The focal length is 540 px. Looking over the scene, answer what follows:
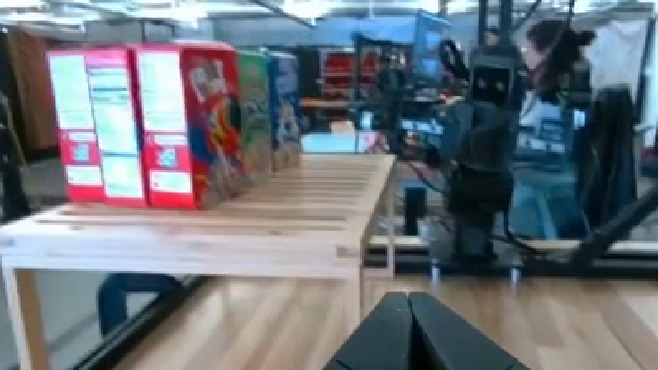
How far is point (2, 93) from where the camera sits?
4225 millimetres

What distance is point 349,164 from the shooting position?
0.627m

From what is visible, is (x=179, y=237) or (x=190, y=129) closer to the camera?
(x=179, y=237)

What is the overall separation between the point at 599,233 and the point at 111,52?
0.615 m

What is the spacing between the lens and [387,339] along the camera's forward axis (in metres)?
0.079

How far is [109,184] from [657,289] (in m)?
0.649

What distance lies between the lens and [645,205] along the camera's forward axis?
66.9 cm

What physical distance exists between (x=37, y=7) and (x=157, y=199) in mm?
5067

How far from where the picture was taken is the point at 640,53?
441.8cm

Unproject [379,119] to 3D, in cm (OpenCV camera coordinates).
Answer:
(17.1, -21.7, 181.6)

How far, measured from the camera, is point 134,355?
534mm

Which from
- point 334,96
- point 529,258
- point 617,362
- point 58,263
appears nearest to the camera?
point 58,263

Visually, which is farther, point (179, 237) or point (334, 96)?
point (334, 96)

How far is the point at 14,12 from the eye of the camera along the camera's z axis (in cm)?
463.9

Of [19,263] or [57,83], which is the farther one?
[57,83]

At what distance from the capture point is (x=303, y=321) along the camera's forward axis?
604mm

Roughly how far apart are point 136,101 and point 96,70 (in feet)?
0.129

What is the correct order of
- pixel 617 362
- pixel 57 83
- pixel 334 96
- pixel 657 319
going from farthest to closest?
pixel 334 96 > pixel 657 319 > pixel 617 362 > pixel 57 83

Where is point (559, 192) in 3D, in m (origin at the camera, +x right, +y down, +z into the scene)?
(0.826, 0.026, 1.869)

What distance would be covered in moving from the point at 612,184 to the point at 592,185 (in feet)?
0.246

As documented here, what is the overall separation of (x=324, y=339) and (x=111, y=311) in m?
0.265

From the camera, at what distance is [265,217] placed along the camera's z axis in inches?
15.49

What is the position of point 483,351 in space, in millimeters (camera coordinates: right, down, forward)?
(22, 24, 75)
